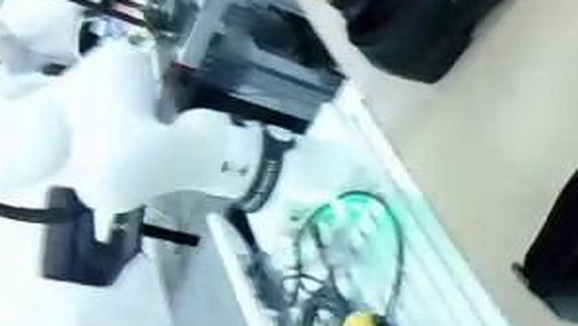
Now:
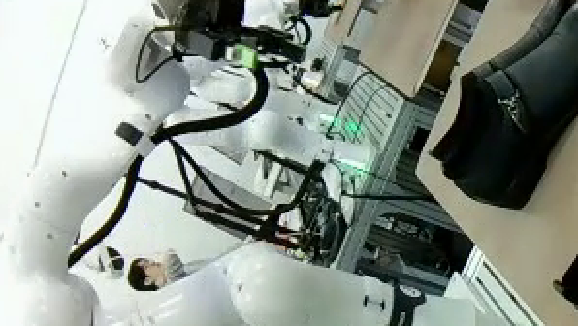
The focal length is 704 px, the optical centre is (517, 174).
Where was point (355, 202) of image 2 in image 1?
out of view
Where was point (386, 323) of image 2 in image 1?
[253, 173]
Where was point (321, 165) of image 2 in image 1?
out of view
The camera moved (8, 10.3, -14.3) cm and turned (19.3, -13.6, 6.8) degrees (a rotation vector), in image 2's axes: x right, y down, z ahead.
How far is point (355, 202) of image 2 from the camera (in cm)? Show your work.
Same point in image 1: out of view, so can't triangulate
Estimated depth ≈ 204.7 cm
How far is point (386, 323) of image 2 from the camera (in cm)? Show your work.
Same point in image 1: (253, 173)
Lens distortion: too large to triangulate
Estimated depth ≈ 103.7 cm
